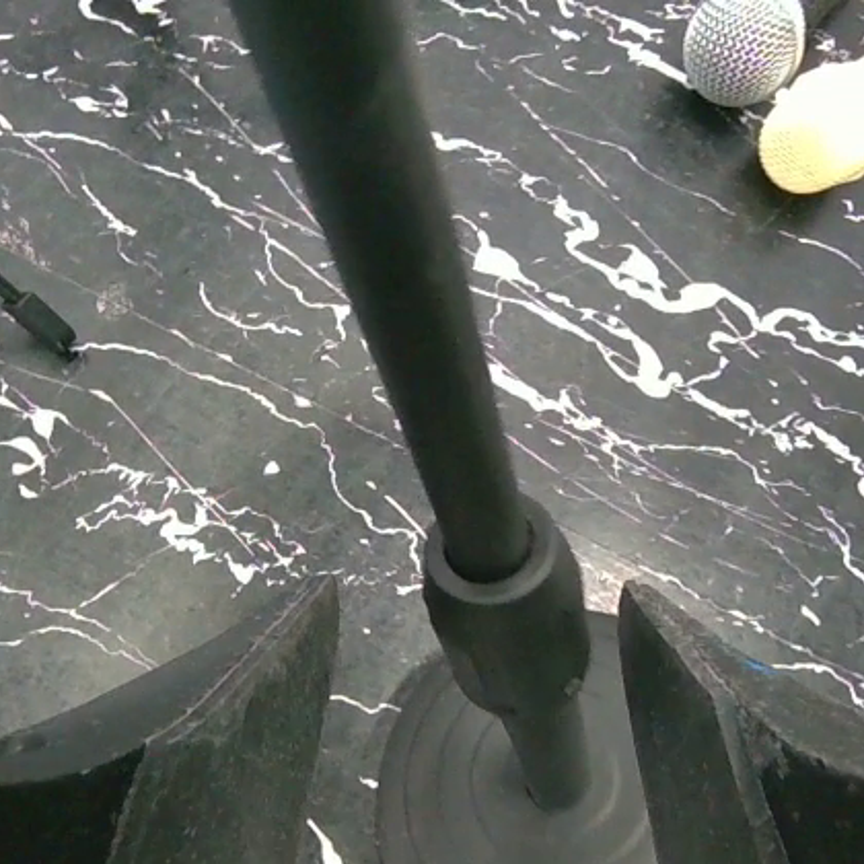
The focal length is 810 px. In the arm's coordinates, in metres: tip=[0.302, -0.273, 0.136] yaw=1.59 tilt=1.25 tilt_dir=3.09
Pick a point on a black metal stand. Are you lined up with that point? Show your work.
Black metal stand: at (517, 844)
Going straight down, the gripper lands at: (476, 598)
Gap right in the picture ≈ 0.037 m
Gap up in the picture ≈ -0.046 m
Picture right, in the arm's axes = (cos(yaw), sin(yaw)) = (cos(1.59), sin(1.59)) = (-0.019, 1.000)
Picture up, in the arm's axes = (-sin(yaw), cos(yaw)) = (-1.000, -0.019)
Move = gap right × picture right + gap up × picture up = 0.037 × (-0.019, 1.000) + (-0.046) × (-1.000, -0.019) = (0.045, 0.038) m
Goal = tip + move = (0.302, -0.273) + (0.045, 0.038) = (0.347, -0.235) m
Length of the move = √(0.045² + 0.038²) = 0.059 m
Lined up (within 0.02 m)? 0.059 ≥ 0.02, so no
